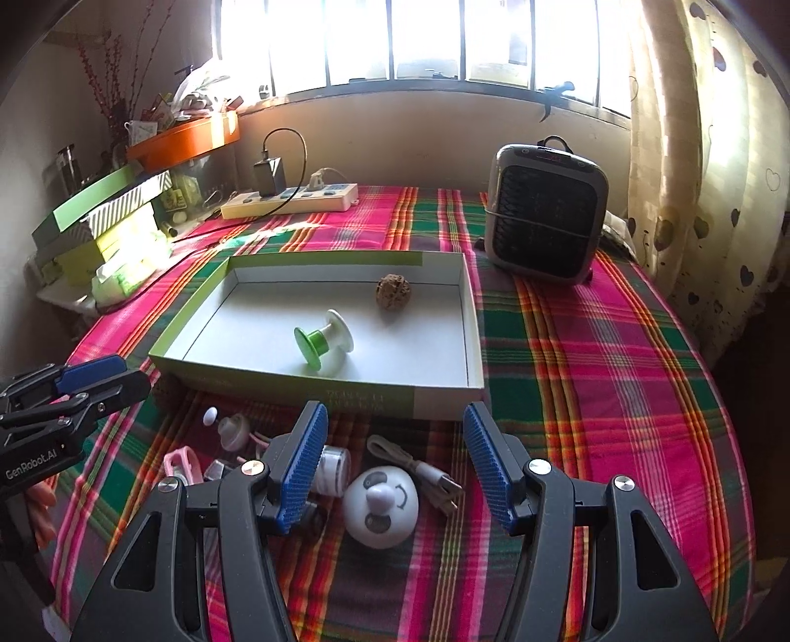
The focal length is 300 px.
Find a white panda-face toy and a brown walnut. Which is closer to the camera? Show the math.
White panda-face toy: at (381, 504), depth ≈ 12.4 cm
Brown walnut: at (393, 292), depth ≈ 24.1 cm
Compare the depths: 12.4 < 24.1
Answer: white panda-face toy
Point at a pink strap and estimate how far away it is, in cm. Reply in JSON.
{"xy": [183, 461], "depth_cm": 13.7}
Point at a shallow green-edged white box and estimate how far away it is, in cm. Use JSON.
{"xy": [444, 389], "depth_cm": 15.6}
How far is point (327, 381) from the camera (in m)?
0.161
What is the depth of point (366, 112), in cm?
49.5
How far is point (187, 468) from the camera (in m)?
0.135
